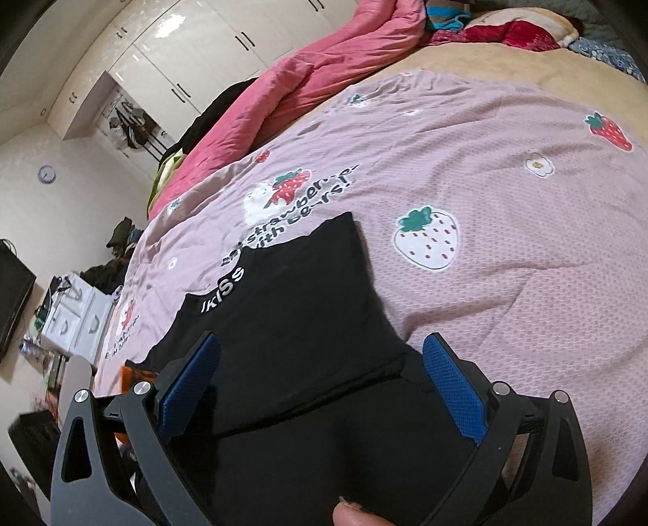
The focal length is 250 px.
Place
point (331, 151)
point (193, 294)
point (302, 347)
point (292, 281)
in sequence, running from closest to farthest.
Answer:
point (302, 347)
point (292, 281)
point (193, 294)
point (331, 151)

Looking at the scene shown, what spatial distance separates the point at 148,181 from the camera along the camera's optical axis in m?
2.684

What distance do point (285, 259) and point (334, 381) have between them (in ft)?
0.494

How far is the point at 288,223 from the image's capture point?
338 mm

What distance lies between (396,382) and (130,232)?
101.34 inches

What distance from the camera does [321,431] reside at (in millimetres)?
144

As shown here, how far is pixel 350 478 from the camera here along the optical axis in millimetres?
112

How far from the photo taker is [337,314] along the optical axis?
194 mm

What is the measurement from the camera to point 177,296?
0.410 metres

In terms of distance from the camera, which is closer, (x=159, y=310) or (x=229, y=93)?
(x=159, y=310)

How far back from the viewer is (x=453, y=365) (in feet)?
0.268

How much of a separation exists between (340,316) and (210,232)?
1.331 ft

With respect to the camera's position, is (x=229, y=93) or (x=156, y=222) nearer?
(x=156, y=222)

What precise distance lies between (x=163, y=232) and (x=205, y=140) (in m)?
0.361

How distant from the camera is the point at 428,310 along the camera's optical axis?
16.0 cm

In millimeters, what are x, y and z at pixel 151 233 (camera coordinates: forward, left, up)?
(616, 511, 88)

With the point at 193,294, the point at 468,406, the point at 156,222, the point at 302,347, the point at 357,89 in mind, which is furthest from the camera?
the point at 156,222

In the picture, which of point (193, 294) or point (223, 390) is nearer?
point (223, 390)

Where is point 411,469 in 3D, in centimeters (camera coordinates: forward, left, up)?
(9.7, -4.9, -11.4)

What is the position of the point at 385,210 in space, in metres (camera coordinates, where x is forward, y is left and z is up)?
(0.247, -0.063, 0.054)

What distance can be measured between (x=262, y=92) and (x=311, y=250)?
0.718m

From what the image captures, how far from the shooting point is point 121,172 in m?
2.325

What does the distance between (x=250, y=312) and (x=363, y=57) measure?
0.930 metres
